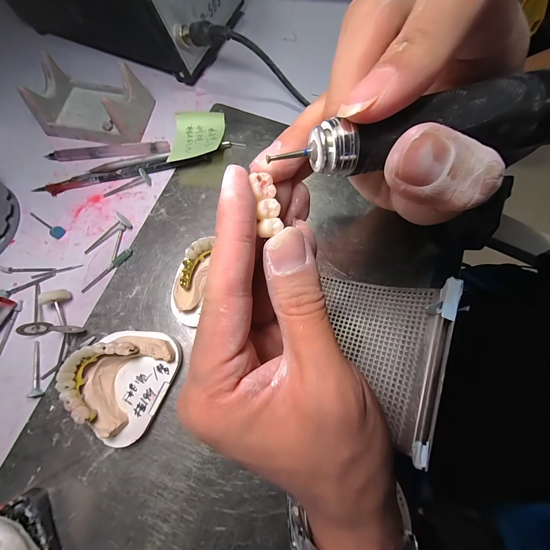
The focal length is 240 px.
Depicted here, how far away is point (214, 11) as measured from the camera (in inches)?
10.71

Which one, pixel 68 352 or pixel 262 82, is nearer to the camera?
pixel 68 352

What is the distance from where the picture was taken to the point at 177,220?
233mm

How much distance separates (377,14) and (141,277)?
222 mm

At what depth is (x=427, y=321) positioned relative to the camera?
15.5 centimetres

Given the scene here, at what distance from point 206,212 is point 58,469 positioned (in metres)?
0.228

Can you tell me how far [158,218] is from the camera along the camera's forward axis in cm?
23.4

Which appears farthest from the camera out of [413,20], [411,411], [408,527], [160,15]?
[160,15]

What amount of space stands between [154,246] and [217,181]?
0.292ft

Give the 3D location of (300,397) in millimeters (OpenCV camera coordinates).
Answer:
(9, 41, 81)

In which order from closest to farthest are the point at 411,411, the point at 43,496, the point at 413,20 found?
the point at 413,20 < the point at 411,411 < the point at 43,496

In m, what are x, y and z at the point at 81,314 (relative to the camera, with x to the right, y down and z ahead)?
(-0.165, 0.034, 0.208)

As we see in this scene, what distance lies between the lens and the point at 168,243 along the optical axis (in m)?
0.226

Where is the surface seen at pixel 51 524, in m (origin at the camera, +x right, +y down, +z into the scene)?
(-0.152, 0.170, 0.167)

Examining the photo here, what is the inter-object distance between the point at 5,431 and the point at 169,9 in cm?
38.3

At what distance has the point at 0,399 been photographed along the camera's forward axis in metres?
0.191

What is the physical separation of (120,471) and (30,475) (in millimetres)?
63

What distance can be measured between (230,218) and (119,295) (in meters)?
0.183

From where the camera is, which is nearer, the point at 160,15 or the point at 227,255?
the point at 227,255

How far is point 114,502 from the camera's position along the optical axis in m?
0.173

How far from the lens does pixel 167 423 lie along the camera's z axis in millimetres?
186

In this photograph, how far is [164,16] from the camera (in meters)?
0.226

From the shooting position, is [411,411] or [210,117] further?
[210,117]
